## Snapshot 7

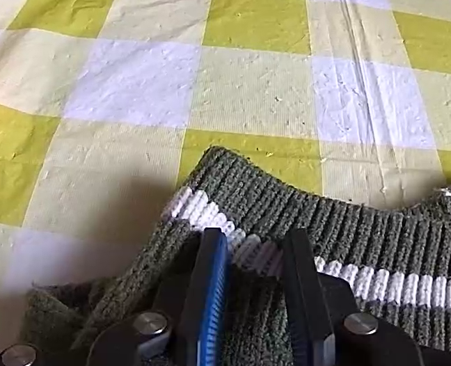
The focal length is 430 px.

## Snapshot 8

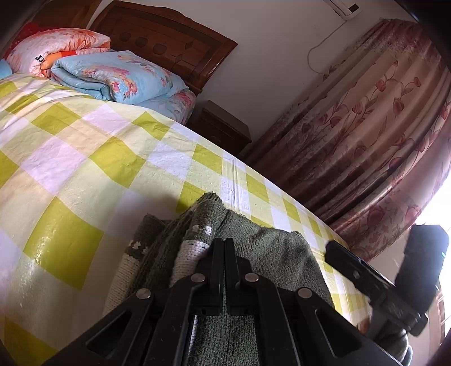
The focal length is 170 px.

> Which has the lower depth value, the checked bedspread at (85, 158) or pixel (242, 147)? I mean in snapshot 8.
checked bedspread at (85, 158)
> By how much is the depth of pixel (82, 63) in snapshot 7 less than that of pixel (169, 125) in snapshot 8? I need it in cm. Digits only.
8.7
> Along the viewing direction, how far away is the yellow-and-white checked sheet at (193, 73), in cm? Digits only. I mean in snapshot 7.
19.8
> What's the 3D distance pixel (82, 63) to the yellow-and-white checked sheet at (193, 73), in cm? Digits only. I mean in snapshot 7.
5.7
